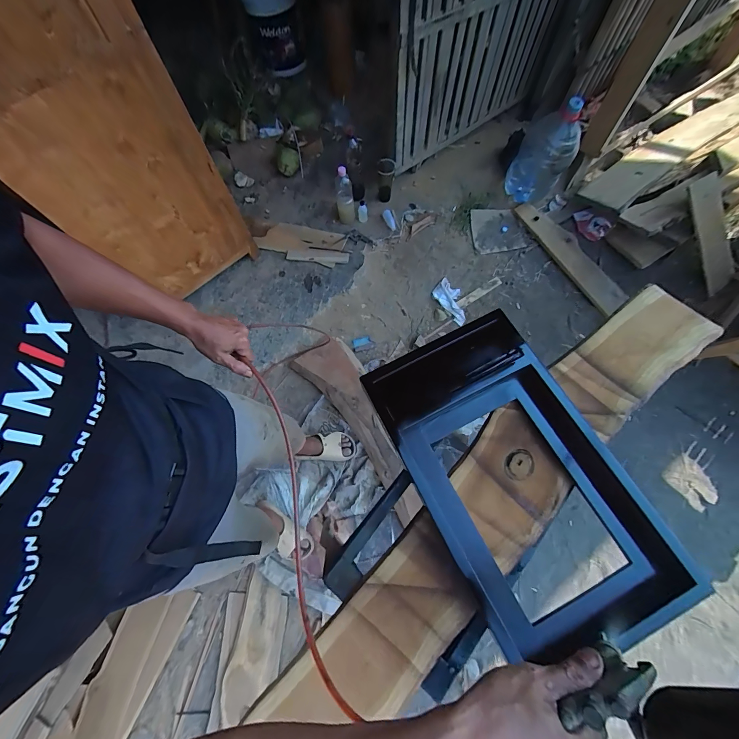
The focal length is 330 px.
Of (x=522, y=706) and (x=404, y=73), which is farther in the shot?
(x=404, y=73)

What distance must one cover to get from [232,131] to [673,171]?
2031 millimetres

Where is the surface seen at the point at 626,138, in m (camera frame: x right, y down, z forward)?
(1.224, -1.099, 1.560)

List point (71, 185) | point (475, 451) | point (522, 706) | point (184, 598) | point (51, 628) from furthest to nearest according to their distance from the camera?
point (184, 598) → point (71, 185) → point (475, 451) → point (522, 706) → point (51, 628)

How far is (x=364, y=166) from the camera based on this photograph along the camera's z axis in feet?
4.91

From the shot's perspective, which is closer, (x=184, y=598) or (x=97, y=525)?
(x=97, y=525)

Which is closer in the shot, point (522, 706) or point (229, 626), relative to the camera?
point (522, 706)

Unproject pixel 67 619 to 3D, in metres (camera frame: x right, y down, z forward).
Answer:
(-0.227, 0.189, 0.247)

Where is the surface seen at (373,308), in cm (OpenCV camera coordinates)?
(1.6, -27.2, 146.6)

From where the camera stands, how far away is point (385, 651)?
1.603ft

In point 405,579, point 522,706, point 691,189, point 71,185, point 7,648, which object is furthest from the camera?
point 691,189

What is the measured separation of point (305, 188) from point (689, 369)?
187.2 cm

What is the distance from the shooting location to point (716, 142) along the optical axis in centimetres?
144.3

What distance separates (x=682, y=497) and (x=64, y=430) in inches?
68.53

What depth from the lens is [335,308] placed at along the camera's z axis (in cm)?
144.0

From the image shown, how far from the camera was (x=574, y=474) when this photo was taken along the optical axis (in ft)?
1.84

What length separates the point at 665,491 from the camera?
4.038 ft

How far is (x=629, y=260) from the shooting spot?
145.0 cm

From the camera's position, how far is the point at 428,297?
58.54 inches

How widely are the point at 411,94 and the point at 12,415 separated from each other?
146.5 cm

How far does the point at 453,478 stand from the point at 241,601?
104.1 centimetres

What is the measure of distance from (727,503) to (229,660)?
71.59 inches

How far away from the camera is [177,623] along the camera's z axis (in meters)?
1.06
